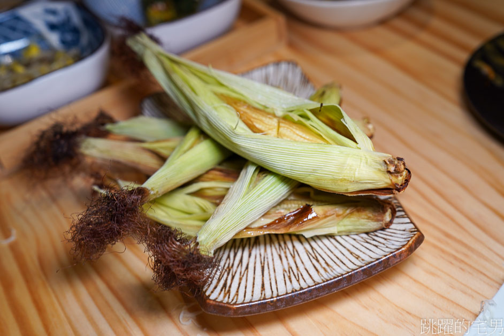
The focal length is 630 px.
How long do you think the green corn husk at (272, 150) is?
1: 35 centimetres
2: 18 centimetres
3: 68 centimetres
4: 10 centimetres
2
How broad is the green corn husk at (272, 150)?
1: 8 centimetres
2: 4 centimetres
2
Width of the fan-shaped ceramic plate at (296, 254) please.
1: 34 centimetres
2: 13 centimetres
3: 9 centimetres
4: 21 centimetres
2
